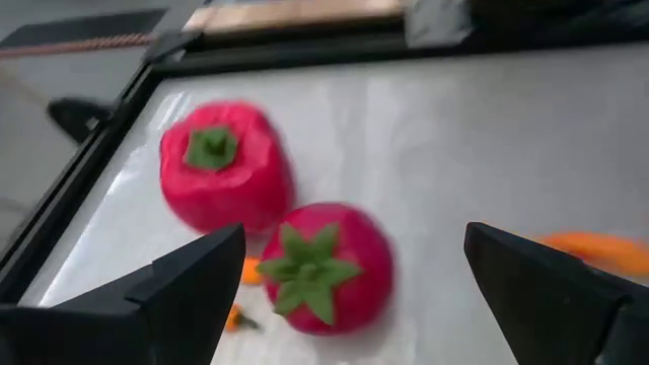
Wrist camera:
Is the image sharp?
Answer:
No, the image is rather soft and blurry, especially in the background.
gap between jaw tips and the red bell pepper at (224, 166)? (Unit: cm) Format: JSON
Answer:
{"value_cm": 9.2}
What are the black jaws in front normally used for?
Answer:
Gripping and picking things up
The small red tomato at (327, 266): nearer than 5 cm to the end effector's fingertips? Format: JSON
Answer:
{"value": true}
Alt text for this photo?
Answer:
Toy vegetables lie on a pale, dark-edged surface, seen between two black gripper fingers.
